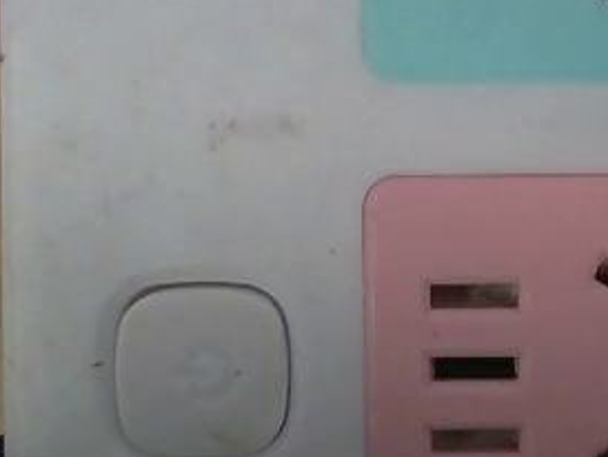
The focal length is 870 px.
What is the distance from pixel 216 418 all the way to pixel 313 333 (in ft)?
0.035

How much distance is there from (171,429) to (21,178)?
0.025 meters

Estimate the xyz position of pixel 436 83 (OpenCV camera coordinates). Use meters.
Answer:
(0.011, -0.012, 0.071)

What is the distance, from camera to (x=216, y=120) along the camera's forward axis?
0.074 m

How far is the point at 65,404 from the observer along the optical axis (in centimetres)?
7.7

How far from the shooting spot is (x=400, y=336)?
2.82 inches

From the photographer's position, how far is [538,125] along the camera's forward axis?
0.069 meters

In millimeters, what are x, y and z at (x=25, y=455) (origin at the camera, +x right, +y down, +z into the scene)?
(-23, 19, 78)

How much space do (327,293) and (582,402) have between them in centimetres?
2.3

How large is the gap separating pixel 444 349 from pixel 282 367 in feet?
0.044

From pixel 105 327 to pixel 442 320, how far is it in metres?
0.028

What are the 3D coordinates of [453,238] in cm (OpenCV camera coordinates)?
(1.2, 0.1, 7.1)

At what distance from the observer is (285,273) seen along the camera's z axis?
0.073m

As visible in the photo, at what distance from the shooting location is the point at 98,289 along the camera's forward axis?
7.6cm

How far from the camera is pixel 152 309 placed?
0.247ft

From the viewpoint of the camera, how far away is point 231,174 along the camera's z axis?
0.074m

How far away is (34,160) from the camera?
7.7cm
